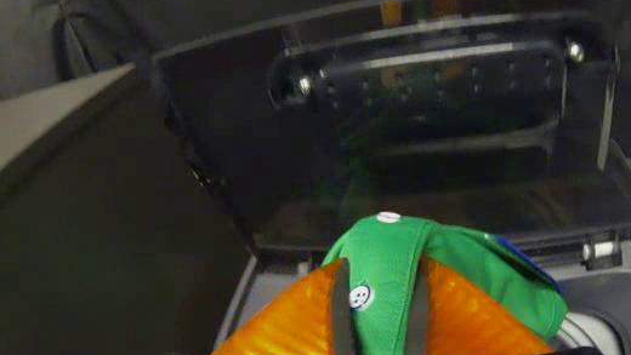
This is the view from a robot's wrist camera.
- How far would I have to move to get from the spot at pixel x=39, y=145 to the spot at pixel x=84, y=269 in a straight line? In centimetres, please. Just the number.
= 11.1
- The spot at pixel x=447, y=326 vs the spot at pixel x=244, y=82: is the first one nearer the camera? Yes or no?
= yes
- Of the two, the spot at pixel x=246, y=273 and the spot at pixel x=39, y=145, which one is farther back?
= spot at pixel x=246, y=273
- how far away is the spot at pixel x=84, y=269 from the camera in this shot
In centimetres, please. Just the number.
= 26.9
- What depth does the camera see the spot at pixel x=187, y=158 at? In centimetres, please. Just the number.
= 37.6
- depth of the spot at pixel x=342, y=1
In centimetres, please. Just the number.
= 72.1
